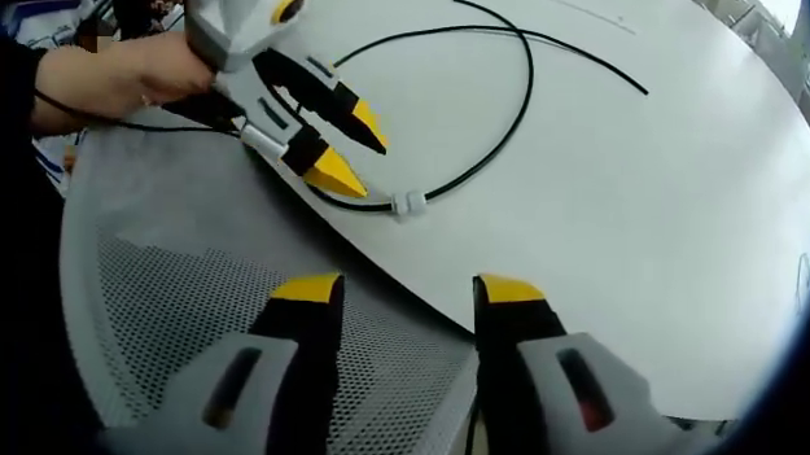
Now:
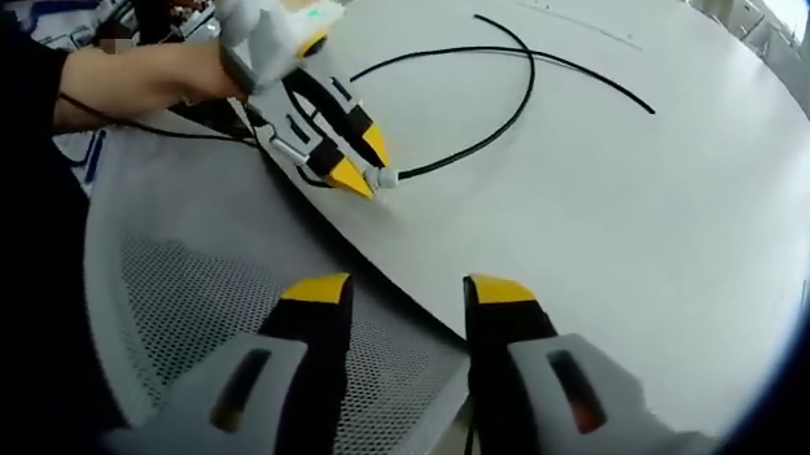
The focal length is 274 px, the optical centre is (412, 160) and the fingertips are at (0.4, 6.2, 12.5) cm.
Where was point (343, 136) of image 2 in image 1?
[327, 119]
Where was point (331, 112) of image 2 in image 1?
[312, 92]
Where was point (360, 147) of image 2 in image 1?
[349, 131]
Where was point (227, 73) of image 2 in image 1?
[195, 52]
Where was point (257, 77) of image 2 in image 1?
[229, 41]
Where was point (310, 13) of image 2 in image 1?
out of view
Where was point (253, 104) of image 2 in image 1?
[221, 83]
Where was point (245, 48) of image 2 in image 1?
[216, 9]
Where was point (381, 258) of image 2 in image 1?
[378, 254]
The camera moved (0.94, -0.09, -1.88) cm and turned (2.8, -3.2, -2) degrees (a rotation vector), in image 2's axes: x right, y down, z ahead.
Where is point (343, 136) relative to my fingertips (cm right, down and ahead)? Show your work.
Match in image 1: (327, 119)
Lens distortion: small
With the camera's turn undone = (327, 119) rotated by (-2.8, 3.2, 2) degrees = (345, 131)
Shift in y = 131 - 136 = -5 px, too small to triangulate
Depth by eye: about 23.8 cm
Right of the camera: about -6.1 cm
Down from the camera: about -2.2 cm
Offset = (right, down, depth) - fingertips = (-6.1, -2.2, 23.8) - (0.4, 6.2, 12.5) = (-6.5, -8.4, 11.3) cm
Would closing now pinch that exact spot? no
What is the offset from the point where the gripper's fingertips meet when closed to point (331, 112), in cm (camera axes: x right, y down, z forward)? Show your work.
Match in image 1: (312, 92)
Lens distortion: small
With the camera's turn undone = (312, 92) rotated by (-2.8, 3.2, 2) degrees = (332, 104)
Shift in y = 104 - 112 = -8 px, too small to triangulate
Depth by eye: about 22.6 cm
Right of the camera: about -7.0 cm
Down from the camera: about -4.2 cm
Offset = (right, down, depth) - fingertips = (-7.0, -4.2, 22.6) - (0.4, 6.2, 12.5) = (-7.4, -10.4, 10.1) cm
Would closing now pinch that exact spot? no
